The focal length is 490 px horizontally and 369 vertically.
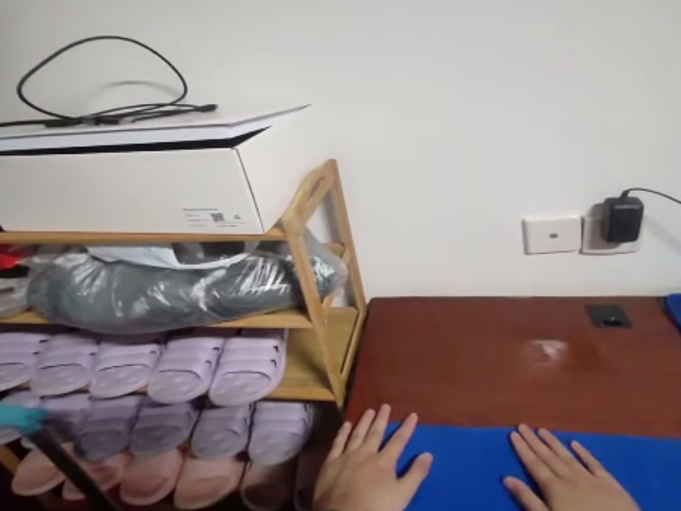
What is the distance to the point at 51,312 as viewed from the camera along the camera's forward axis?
0.65 metres

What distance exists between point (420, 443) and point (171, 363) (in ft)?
1.29

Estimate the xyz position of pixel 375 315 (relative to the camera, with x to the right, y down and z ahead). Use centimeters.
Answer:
(6.3, 13.3, 85.6)

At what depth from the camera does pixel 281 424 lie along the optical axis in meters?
0.86

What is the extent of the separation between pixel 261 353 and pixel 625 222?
1.915 feet

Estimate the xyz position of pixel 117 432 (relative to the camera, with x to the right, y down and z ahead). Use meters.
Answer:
(-0.366, 0.380, 0.900)

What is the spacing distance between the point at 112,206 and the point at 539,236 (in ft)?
1.95

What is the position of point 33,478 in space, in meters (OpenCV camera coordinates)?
(-0.591, 0.563, 1.082)

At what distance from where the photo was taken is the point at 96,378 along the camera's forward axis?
2.646ft

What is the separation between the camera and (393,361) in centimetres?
75.2

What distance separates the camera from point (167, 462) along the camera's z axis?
3.382 ft

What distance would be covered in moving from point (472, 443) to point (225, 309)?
0.35 meters

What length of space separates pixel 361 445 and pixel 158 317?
310 mm

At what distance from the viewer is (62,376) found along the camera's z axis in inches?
32.73

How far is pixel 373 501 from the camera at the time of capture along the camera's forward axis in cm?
53.8

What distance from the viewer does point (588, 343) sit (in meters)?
0.74

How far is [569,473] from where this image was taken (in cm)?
54.0
